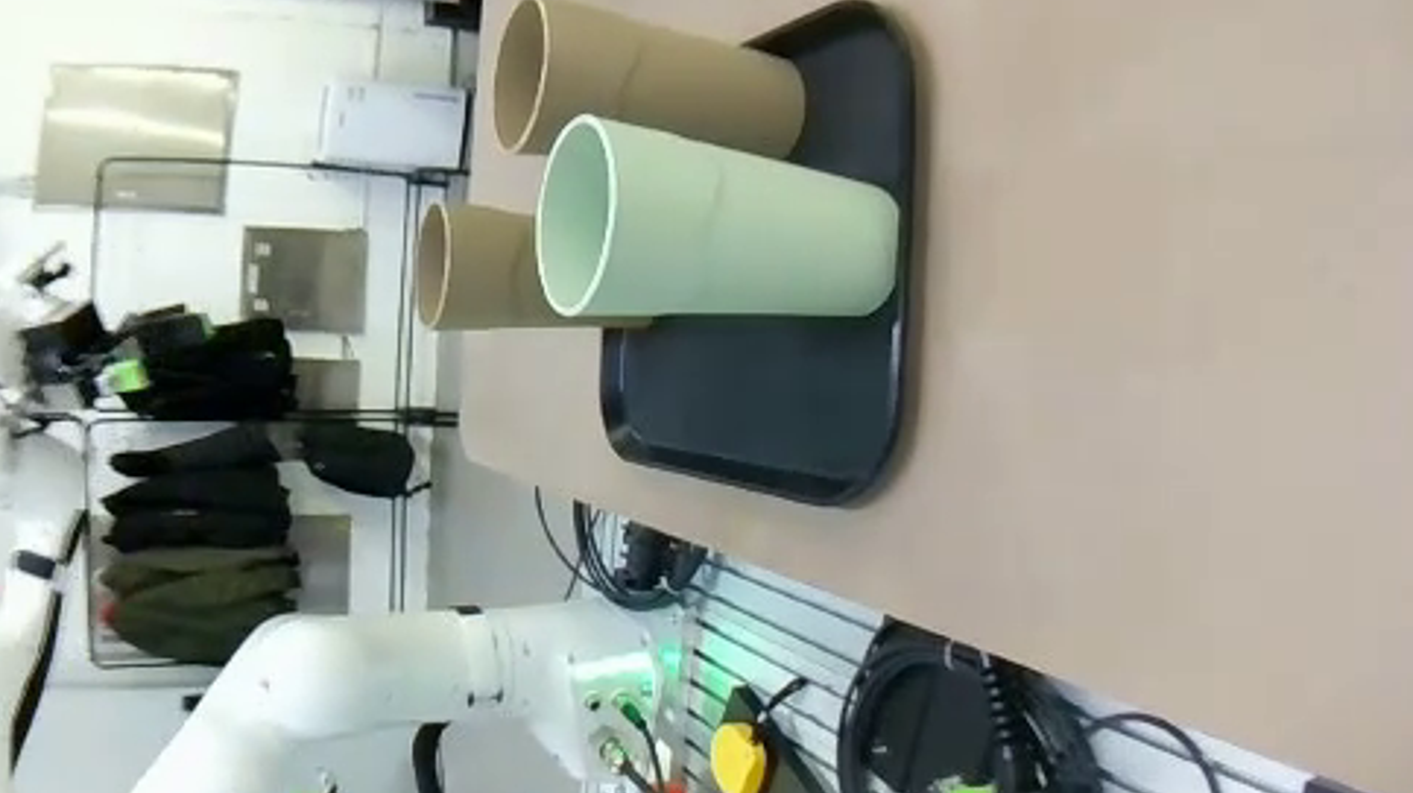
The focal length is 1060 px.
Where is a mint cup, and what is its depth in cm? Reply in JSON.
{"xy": [653, 223], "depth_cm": 41.9}
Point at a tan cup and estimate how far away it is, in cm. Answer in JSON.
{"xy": [569, 59], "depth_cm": 48.2}
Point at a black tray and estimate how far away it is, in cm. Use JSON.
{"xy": [776, 405], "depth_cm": 59.3}
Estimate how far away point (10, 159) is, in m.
3.587
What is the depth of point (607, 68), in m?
0.492
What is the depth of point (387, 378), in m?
4.282
